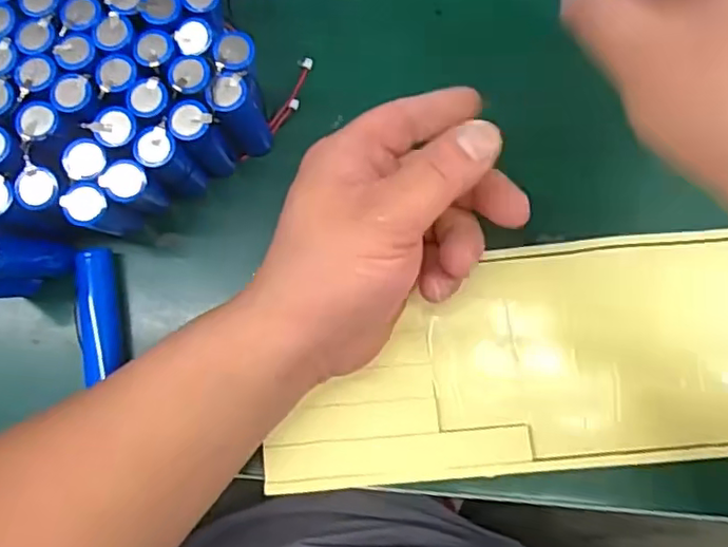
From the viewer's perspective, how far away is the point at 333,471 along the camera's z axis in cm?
30.2

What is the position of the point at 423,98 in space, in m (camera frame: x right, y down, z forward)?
(0.026, -0.078, 0.275)

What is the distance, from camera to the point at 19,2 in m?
0.254

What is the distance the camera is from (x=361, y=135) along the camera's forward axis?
10.27 inches

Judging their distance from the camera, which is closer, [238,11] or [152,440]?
[152,440]

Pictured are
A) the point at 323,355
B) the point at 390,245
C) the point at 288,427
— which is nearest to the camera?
the point at 390,245

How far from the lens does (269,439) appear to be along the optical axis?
299 millimetres

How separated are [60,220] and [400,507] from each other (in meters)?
0.336

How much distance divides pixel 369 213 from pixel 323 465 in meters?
0.134

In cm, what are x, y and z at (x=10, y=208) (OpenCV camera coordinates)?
(-14.6, -2.6, 24.4)

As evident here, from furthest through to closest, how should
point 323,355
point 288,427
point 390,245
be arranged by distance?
point 288,427
point 323,355
point 390,245

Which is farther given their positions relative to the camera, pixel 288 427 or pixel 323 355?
pixel 288 427

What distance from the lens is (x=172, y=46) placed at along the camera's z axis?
10.28 inches

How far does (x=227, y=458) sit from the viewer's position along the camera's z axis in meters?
0.267

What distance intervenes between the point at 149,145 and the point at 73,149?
0.031 metres

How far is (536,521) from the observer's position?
20.78 inches

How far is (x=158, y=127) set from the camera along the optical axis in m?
0.255

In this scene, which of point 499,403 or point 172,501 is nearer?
point 172,501

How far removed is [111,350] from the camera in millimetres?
293

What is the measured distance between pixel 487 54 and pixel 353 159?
147mm

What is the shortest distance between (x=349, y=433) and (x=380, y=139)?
0.449 ft

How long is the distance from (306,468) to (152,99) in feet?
0.588

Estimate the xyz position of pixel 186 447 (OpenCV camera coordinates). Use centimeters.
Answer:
(-7.0, 6.7, 25.2)
